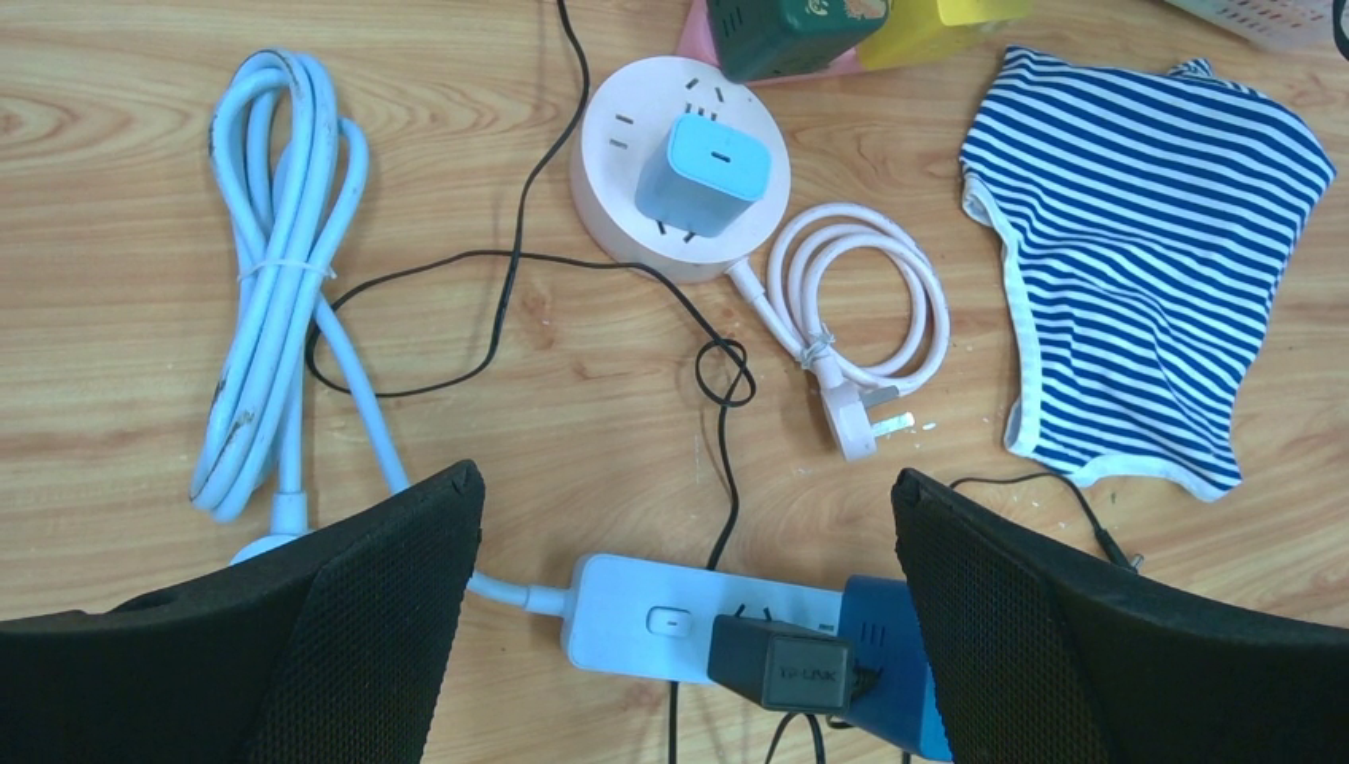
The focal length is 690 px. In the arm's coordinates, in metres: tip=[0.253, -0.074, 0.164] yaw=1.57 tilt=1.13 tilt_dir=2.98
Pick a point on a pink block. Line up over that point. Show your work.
Pink block: pixel (695, 40)
Where the gripper would land: (569, 510)
Error right in the image ≈ 0.041 m
Error up in the image ≈ 0.219 m
Image right, in the arm's axes = (cos(yaw), sin(yaw)) = (cos(1.57), sin(1.57)) = (0.001, 1.000)
Image up, in the arm's axes = (-sin(yaw), cos(yaw)) = (-1.000, 0.001)
Move = error right * image right + error up * image up = 0.041 * (0.001, 1.000) + 0.219 * (-1.000, 0.001) = (-0.219, 0.041) m
Goal = tip + move = (0.253, -0.074) + (-0.219, 0.041) = (0.034, -0.033) m
Length of the move = sqrt((-0.219)^2 + 0.041^2) = 0.223 m
Lined up to begin with (within 0.02 m)? 0.223 >= 0.02, so no
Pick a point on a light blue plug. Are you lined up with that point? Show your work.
Light blue plug: pixel (705, 174)
Where the gripper would land: (569, 510)
Error right in the image ≈ 0.032 m
Error up in the image ≈ 0.123 m
Image right, in the arm's axes = (cos(yaw), sin(yaw)) = (cos(1.57), sin(1.57)) = (0.001, 1.000)
Image up, in the arm's axes = (-sin(yaw), cos(yaw)) = (-1.000, 0.001)
Move = error right * image right + error up * image up = 0.032 * (0.001, 1.000) + 0.123 * (-1.000, 0.001) = (-0.123, 0.032) m
Goal = tip + move = (0.253, -0.074) + (-0.123, 0.032) = (0.130, -0.042) m
Length of the move = sqrt((-0.123)^2 + 0.032^2) = 0.127 m
Lined up (within 0.02 m)? 0.127 >= 0.02, so no
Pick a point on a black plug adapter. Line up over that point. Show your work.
Black plug adapter: pixel (780, 664)
Where the gripper would land: (569, 510)
Error right in the image ≈ 0.062 m
Error up in the image ≈ -0.053 m
Image right, in the arm's axes = (cos(yaw), sin(yaw)) = (cos(1.57), sin(1.57)) = (0.001, 1.000)
Image up, in the arm's axes = (-sin(yaw), cos(yaw)) = (-1.000, 0.001)
Move = error right * image right + error up * image up = 0.062 * (0.001, 1.000) + (-0.053) * (-1.000, 0.001) = (0.053, 0.062) m
Goal = tip + move = (0.253, -0.074) + (0.053, 0.062) = (0.306, -0.012) m
Length of the move = sqrt(0.053^2 + 0.062^2) = 0.082 m
Lined up to begin with (within 0.02 m)? 0.082 >= 0.02, so no
